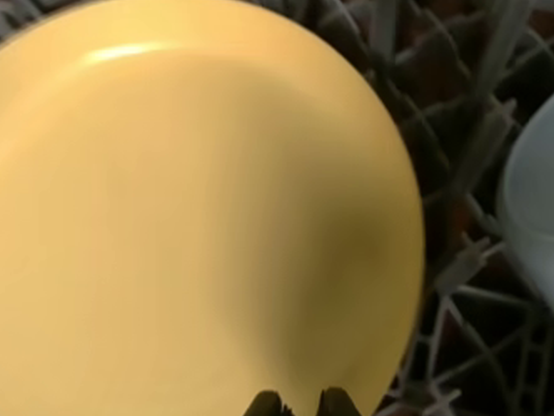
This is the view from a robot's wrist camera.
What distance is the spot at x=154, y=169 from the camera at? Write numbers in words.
twenty centimetres
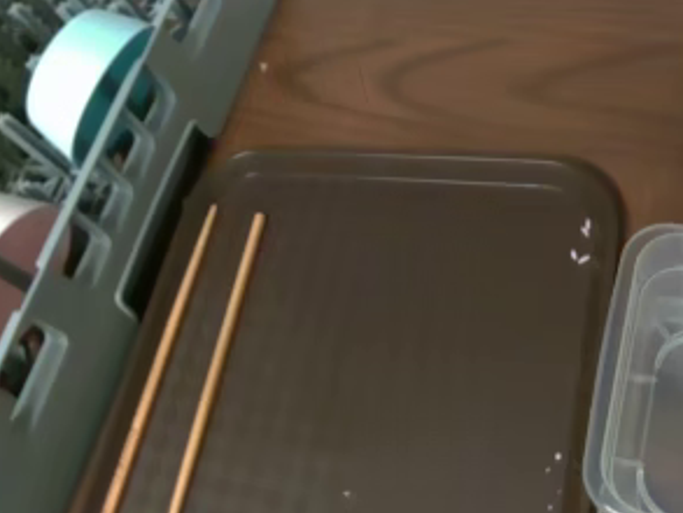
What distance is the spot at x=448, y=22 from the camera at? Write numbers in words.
fifty-seven centimetres
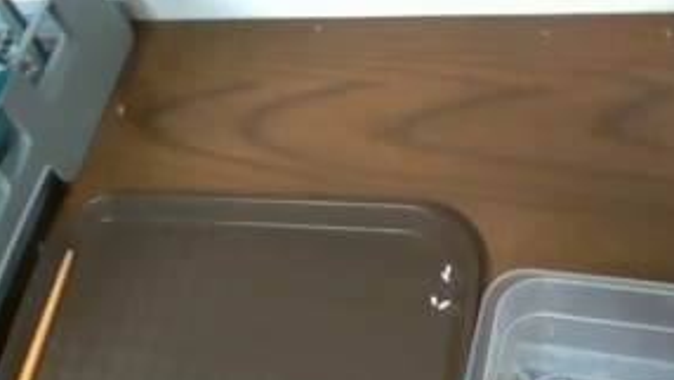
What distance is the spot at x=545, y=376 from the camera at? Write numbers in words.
forty-three centimetres
